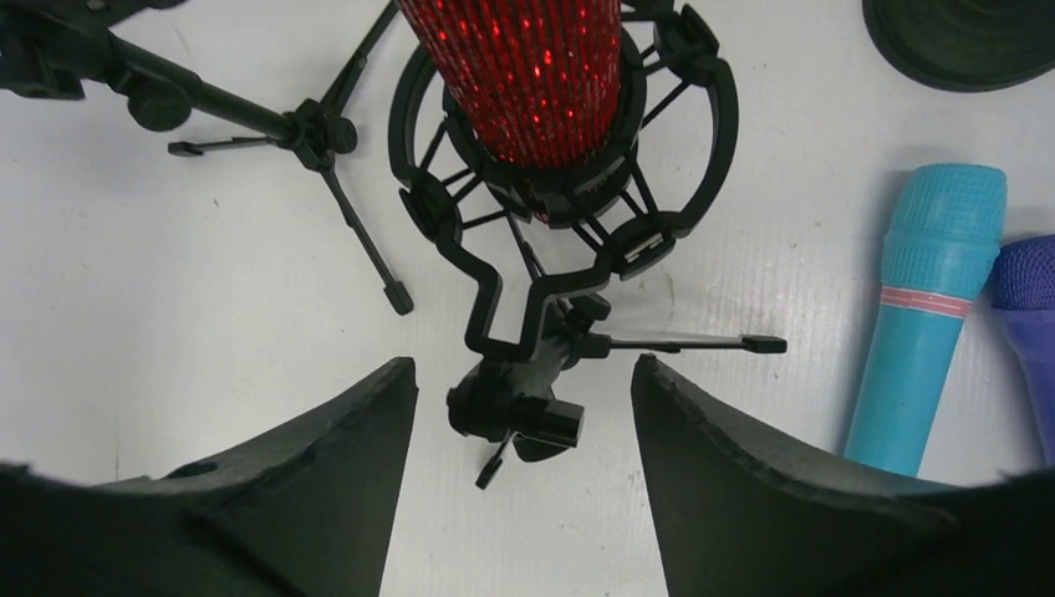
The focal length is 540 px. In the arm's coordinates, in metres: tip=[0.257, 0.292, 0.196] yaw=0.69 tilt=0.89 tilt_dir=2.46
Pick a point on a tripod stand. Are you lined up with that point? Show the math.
Tripod stand: at (60, 49)
Spot straight below the gripper: (523, 367)
Gap right in the picture ~ -0.163 m
Gap up in the picture ~ 0.104 m
Picture right, in the arm's axes = (cos(yaw), sin(yaw)) = (cos(0.69), sin(0.69)) = (0.771, 0.637)
Picture up, in the arm's axes = (-sin(yaw), cos(yaw)) = (-0.637, 0.771)
Move = gap right * picture right + gap up * picture up = -0.163 * (0.771, 0.637) + 0.104 * (-0.637, 0.771) = (-0.192, -0.024) m
New position = tip + move = (0.257, 0.292) + (-0.192, -0.024) = (0.065, 0.268) m
Length of the move = sqrt((-0.192)**2 + (-0.024)**2) = 0.193 m
Lined up (within 0.02 m)? 0.193 >= 0.02, so no
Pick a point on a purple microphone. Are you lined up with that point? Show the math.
Purple microphone: at (1023, 270)
Spot straight below the gripper: (523, 367)
Gap right in the picture ~ 0.198 m
Gap up in the picture ~ 0.031 m
Picture right, in the arm's axes = (cos(yaw), sin(yaw)) = (cos(0.69), sin(0.69)) = (0.771, 0.637)
Picture up, in the arm's axes = (-sin(yaw), cos(yaw)) = (-0.637, 0.771)
Move = gap right * picture right + gap up * picture up = 0.198 * (0.771, 0.637) + 0.031 * (-0.637, 0.771) = (0.133, 0.150) m
New position = tip + move = (0.257, 0.292) + (0.133, 0.150) = (0.390, 0.442) m
Length of the move = sqrt(0.133**2 + 0.150**2) = 0.200 m
Lined up (within 0.02 m)? 0.200 >= 0.02, so no
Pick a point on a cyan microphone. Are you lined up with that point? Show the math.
Cyan microphone: at (943, 236)
Spot straight below the gripper: (523, 367)
Gap right in the picture ~ 0.163 m
Gap up in the picture ~ 0.046 m
Picture right, in the arm's axes = (cos(yaw), sin(yaw)) = (cos(0.69), sin(0.69)) = (0.771, 0.637)
Picture up, in the arm's axes = (-sin(yaw), cos(yaw)) = (-0.637, 0.771)
Move = gap right * picture right + gap up * picture up = 0.163 * (0.771, 0.637) + 0.046 * (-0.637, 0.771) = (0.096, 0.139) m
New position = tip + move = (0.257, 0.292) + (0.096, 0.139) = (0.353, 0.431) m
Length of the move = sqrt(0.096**2 + 0.139**2) = 0.169 m
Lined up (within 0.02 m)? 0.169 >= 0.02, so no
